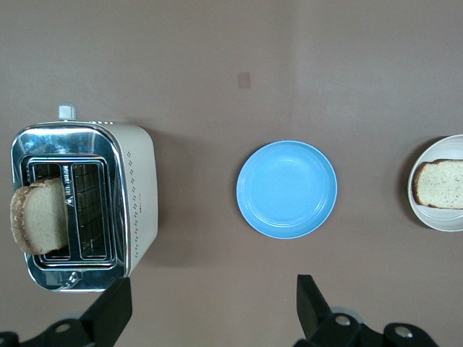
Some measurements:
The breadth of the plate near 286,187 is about 197 mm.
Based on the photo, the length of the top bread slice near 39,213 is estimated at 96 mm.
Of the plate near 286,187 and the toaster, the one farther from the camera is the plate.
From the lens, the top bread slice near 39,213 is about 365 mm away.
